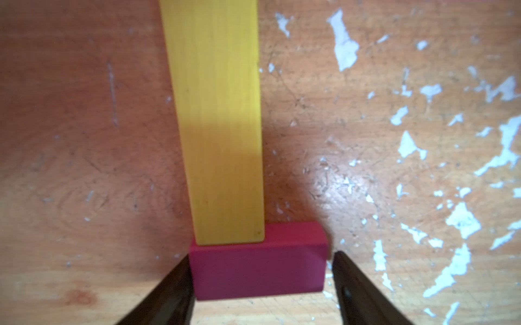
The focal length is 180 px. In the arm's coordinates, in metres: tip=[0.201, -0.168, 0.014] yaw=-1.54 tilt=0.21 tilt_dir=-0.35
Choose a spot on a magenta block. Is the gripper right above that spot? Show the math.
Magenta block: pixel (257, 261)
Where the gripper would land: (263, 260)
Error right in the picture ≈ -0.003 m
Error up in the picture ≈ 0.011 m
Picture right, in the arm's axes = (cos(yaw), sin(yaw)) = (cos(-1.54), sin(-1.54)) = (0.031, -1.000)
Picture up, in the arm's axes = (-sin(yaw), cos(yaw)) = (1.000, 0.031)
Move = error right × picture right + error up × picture up = -0.003 × (0.031, -1.000) + 0.011 × (1.000, 0.031) = (0.011, 0.003) m
Target = tip + move = (0.201, -0.168) + (0.011, 0.003) = (0.212, -0.165) m
Length of the move = √(0.011² + 0.003²) = 0.011 m
Lined up (within 0.02 m)? 0.011 < 0.02, so yes
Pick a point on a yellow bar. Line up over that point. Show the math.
Yellow bar: pixel (219, 120)
Where the gripper would land: (263, 260)
Error right in the picture ≈ -0.016 m
Error up in the picture ≈ 0.069 m
Picture right, in the arm's axes = (cos(yaw), sin(yaw)) = (cos(-1.54), sin(-1.54)) = (0.031, -1.000)
Picture up, in the arm's axes = (-sin(yaw), cos(yaw)) = (1.000, 0.031)
Move = error right × picture right + error up × picture up = -0.016 × (0.031, -1.000) + 0.069 × (1.000, 0.031) = (0.069, 0.018) m
Target = tip + move = (0.201, -0.168) + (0.069, 0.018) = (0.270, -0.150) m
Length of the move = √(0.069² + 0.018²) = 0.071 m
Lined up before moving (within 0.02 m)? 0.071 ≥ 0.02, so no
